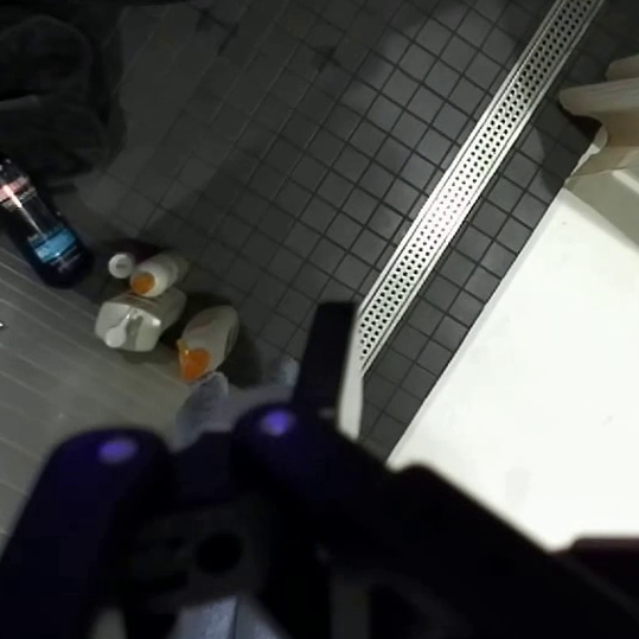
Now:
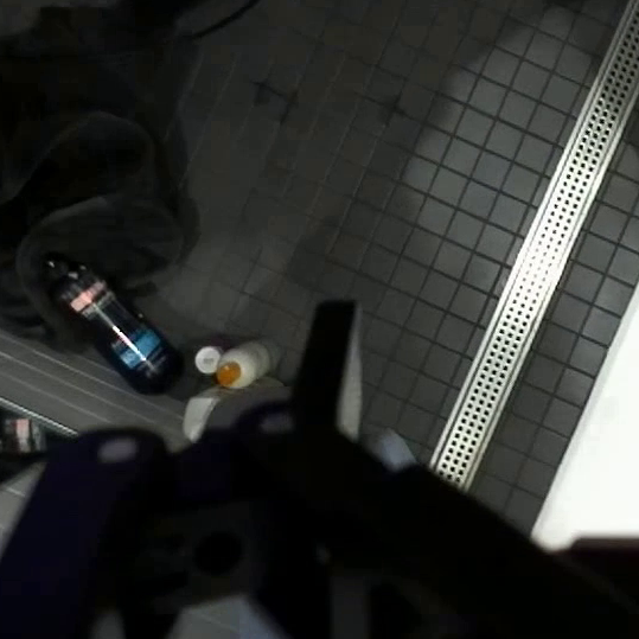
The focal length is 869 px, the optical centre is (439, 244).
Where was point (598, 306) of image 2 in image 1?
[482, 266]
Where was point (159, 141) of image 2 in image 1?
[97, 49]
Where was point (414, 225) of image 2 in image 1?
[330, 169]
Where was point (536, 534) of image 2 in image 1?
[397, 457]
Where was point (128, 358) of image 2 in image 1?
[42, 252]
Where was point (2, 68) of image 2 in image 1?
out of view
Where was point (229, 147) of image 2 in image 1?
[165, 66]
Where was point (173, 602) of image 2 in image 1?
on the gripper
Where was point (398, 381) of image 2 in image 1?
[295, 308]
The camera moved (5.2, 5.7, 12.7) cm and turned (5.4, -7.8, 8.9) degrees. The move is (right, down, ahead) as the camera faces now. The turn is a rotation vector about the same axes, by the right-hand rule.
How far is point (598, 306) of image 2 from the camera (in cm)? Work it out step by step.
Same point in image 1: (482, 266)
Lens distortion: small
Corrected for the turn = (482, 266) rotated by (-5.4, 7.8, -8.9) degrees = (612, 333)
Shift in y = 333 - 306 = 27 px
Pixels from centre = 333 - 244 = 89 px
Depth = (focal length * move down - pixels from centre * move ahead) / shift = (869 * 5.7 - 89 * 12.7) / 27 = (4953.3 - 1130.3) / 27 = 3823 / 27 = 141.6 cm
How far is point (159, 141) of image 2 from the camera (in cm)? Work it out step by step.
Same point in image 1: (97, 49)
Lens distortion: small
Corrected for the turn = (97, 49) rotated by (-5.4, 7.8, -8.9) degrees = (213, 183)
Shift in x = 213 - 159 = 54 px
Pixels from centre = 213 - 439 = -226 px
Depth = (focal length * move right - pixels from centre * move ahead) / shift = (869 * 5.2 - (-226) * 12.7) / 54 = (4518.8 - (-2870.2)) / 54 = 7389 / 54 = 136.8 cm
